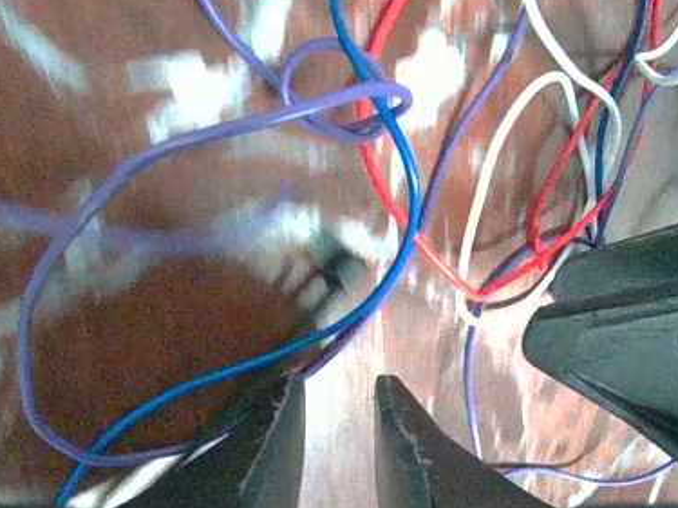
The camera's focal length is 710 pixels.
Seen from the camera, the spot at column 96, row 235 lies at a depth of 4.7 inches.
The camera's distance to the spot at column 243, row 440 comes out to 4.1 inches.
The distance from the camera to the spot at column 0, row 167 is 4.3 inches.
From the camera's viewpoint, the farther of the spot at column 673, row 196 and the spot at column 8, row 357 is the spot at column 673, row 196.
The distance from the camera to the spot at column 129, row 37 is 4.5 inches.
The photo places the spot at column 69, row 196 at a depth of 4.5 inches.
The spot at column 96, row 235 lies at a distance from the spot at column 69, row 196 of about 0.3 inches.
